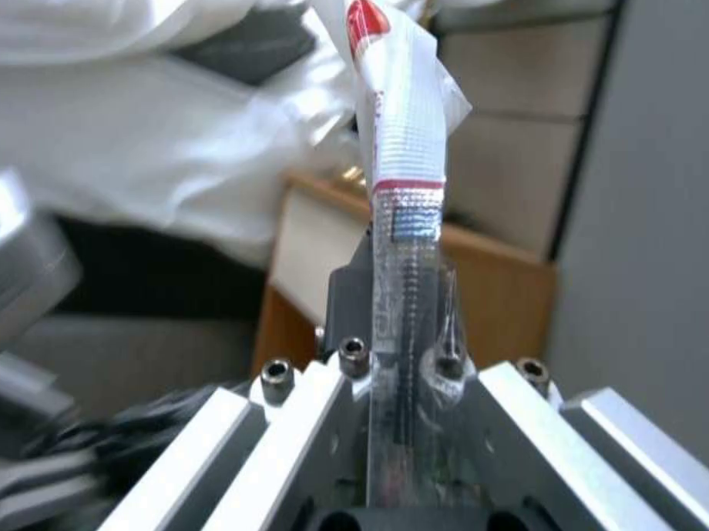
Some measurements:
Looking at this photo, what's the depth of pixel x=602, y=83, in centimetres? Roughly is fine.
59 centimetres.

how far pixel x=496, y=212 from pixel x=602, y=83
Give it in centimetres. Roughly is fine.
23 centimetres.

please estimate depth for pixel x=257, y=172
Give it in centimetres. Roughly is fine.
67 centimetres.

